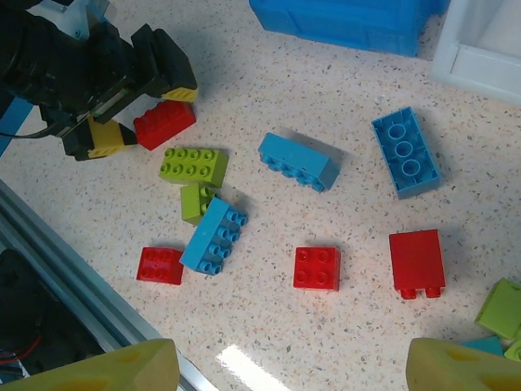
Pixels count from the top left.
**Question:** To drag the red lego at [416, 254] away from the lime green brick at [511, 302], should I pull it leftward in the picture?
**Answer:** Yes

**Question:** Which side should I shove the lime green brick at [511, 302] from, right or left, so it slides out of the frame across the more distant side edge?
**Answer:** Right

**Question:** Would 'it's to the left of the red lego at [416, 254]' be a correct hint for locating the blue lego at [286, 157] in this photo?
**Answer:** Yes

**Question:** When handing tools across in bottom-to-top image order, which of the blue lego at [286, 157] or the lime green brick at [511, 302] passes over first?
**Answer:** The lime green brick

